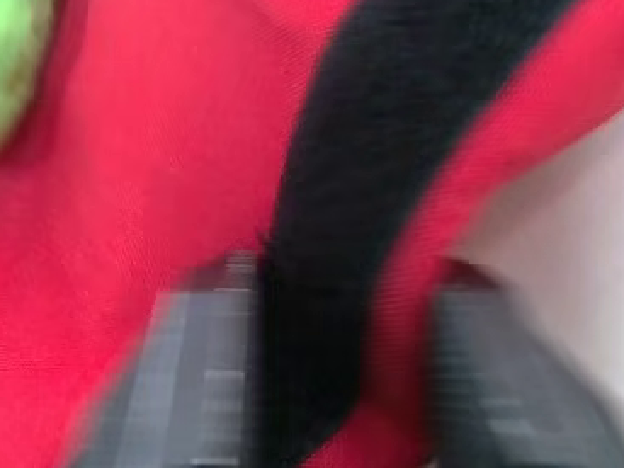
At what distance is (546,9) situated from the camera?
0.082m

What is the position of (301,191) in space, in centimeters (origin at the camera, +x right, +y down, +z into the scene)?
(-0.1, -0.5, 8.6)

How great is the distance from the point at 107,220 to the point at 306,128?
0.045 metres

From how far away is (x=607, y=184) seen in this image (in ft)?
0.355

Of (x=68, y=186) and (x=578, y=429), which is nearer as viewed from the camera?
(x=578, y=429)

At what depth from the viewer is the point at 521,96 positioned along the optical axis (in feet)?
0.272

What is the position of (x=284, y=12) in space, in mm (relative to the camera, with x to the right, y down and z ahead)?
(-4, -32, 95)

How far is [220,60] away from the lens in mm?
102

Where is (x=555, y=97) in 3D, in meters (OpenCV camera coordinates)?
(0.030, -0.017, 0.085)

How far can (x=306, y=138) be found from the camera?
0.087m

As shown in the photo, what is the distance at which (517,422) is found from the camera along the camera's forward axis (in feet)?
0.211

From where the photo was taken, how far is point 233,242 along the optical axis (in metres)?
0.097

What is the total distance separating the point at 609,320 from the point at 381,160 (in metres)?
0.046

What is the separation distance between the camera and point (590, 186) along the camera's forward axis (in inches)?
4.29

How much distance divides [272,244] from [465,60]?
0.034 m

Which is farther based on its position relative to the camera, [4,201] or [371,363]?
[4,201]

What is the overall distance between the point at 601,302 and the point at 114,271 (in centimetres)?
7.8

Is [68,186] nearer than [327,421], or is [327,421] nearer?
[327,421]

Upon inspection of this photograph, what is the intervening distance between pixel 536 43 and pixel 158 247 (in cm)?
6.2

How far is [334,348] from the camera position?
0.084 meters
